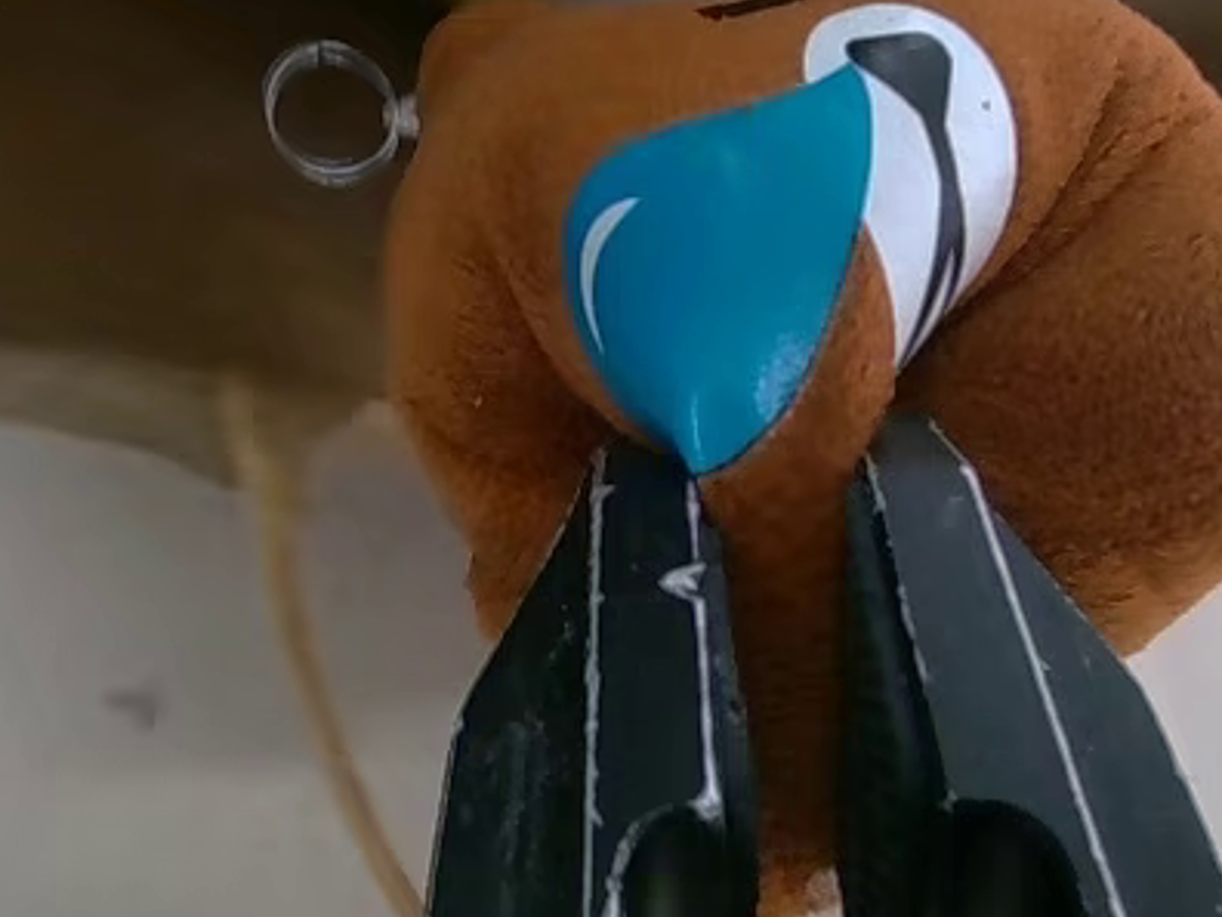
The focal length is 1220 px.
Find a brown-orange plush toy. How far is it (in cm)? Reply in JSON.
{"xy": [720, 230], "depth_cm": 8.3}
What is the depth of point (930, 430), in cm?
8.7
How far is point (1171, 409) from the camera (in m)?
0.096
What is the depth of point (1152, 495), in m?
0.097
